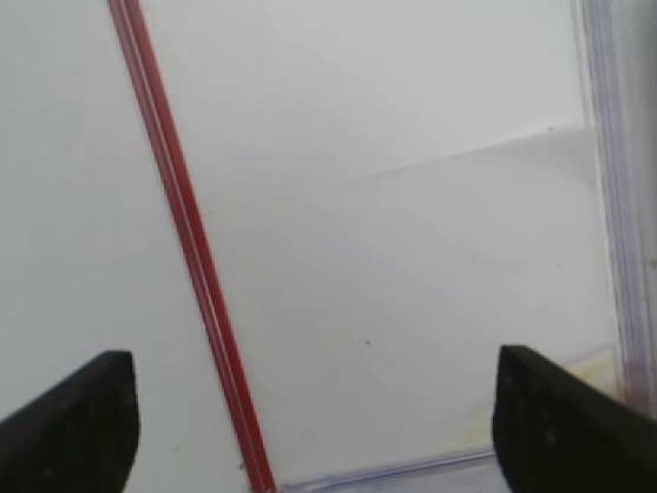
Operator: Advance the TCP 6.4 inches along its approach direction: would it remain short of the red strip? Answer yes or no.
Robot: No.
Operator: What side-to-side motion aligns the claw with the red strip? Use inches.
Robot: Left by 1.0 inches.
Operator: In the picture from the camera on the wrist, what's the up/down difference between the red strip and the gripper's direction line? Use inches.
Robot: Down by 4.2 inches.
